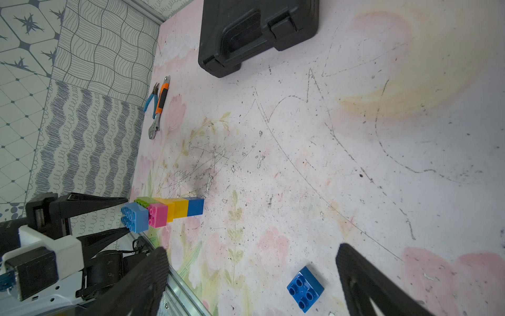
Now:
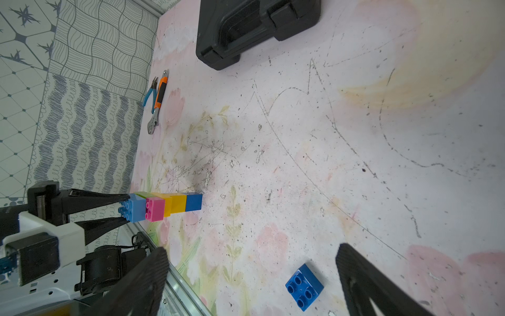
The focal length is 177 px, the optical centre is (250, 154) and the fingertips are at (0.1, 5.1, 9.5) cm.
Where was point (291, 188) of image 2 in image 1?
[291, 193]
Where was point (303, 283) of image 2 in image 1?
[304, 285]
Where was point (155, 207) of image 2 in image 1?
[158, 214]
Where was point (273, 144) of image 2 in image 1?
[273, 150]
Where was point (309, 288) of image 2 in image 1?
[310, 289]
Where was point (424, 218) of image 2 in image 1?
[419, 221]
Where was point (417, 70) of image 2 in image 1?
[410, 81]
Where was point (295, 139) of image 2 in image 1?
[295, 145]
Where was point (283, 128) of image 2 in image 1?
[283, 134]
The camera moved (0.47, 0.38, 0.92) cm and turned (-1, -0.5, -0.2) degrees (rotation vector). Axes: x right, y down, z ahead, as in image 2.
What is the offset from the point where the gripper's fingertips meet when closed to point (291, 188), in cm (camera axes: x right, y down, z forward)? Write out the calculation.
Same point in image 1: (291, 193)
Lens distortion: small
Without the rotation = (291, 193) rotated by (1, 0.5, 0.2) degrees = (292, 190)
Disparity in y = 190 − 188 = 2 px, too small to triangulate
Depth by eye ≈ 25.9 cm
Right of the camera ≈ 6.0 cm
Down from the camera ≈ 4.6 cm
From the fingertips = (right, down, depth) − fingertips = (6.0, 4.6, 25.9) − (0.1, 5.1, 9.5) = (5.9, -0.5, 16.4) cm
Between the fingers? no
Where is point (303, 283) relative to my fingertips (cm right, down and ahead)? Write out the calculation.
Same point in image 1: (304, 285)
Lens distortion: small
Without the rotation = (304, 285) rotated by (1, 0.5, 0.2) degrees = (305, 281)
Disparity in x = 305 − 303 = 2 px, too small to triangulate
Depth by eye ≈ 21.5 cm
Right of the camera ≈ 6.5 cm
Down from the camera ≈ 14.6 cm
From the fingertips = (right, down, depth) − fingertips = (6.5, 14.6, 21.5) − (0.1, 5.1, 9.5) = (6.4, 9.5, 12.0) cm
Between the fingers? no
